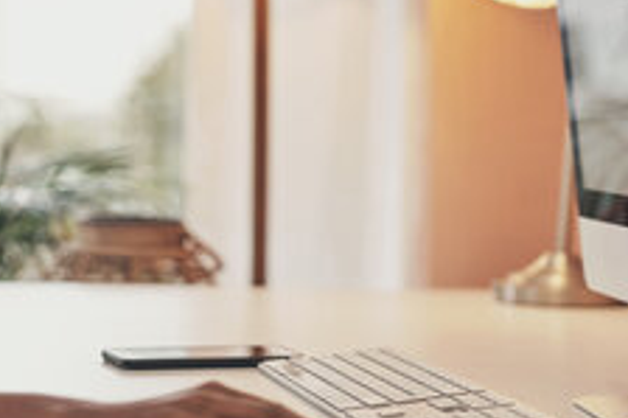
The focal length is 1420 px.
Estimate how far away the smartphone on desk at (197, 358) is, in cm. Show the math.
Endpoints: (101, 359), (292, 355)
True span ~ 16.2 cm
Span in pixels = sqrt((292 - 101)**2 + (359 - 355)**2) = 191 px
Depth = focal length * true span / span in pixels = 1420 * 16.2 / 191 = 120.4 cm
